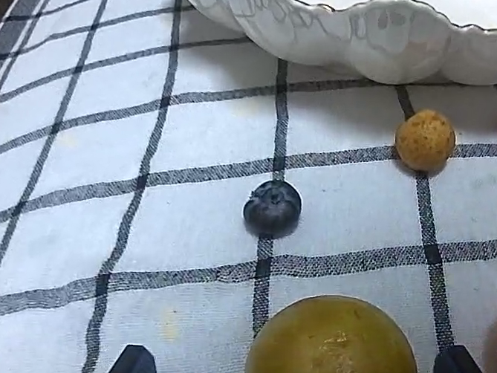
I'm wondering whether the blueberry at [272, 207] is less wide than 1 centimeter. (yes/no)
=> no
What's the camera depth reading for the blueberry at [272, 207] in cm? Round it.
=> about 17 centimeters
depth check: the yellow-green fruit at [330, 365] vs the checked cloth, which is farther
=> the checked cloth
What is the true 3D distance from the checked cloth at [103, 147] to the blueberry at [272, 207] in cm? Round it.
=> about 10 centimeters
